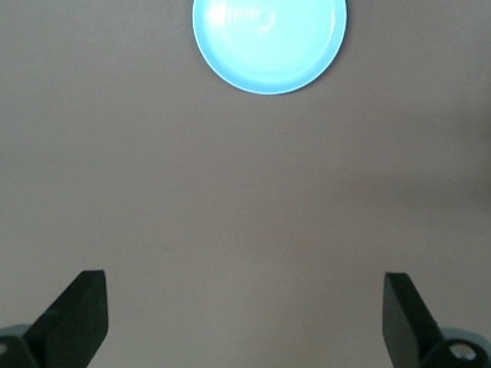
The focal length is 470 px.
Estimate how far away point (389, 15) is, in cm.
57.0
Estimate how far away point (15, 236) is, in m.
0.66
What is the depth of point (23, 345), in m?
0.11
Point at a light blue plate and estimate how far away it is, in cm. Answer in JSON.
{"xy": [268, 7], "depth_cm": 57.5}
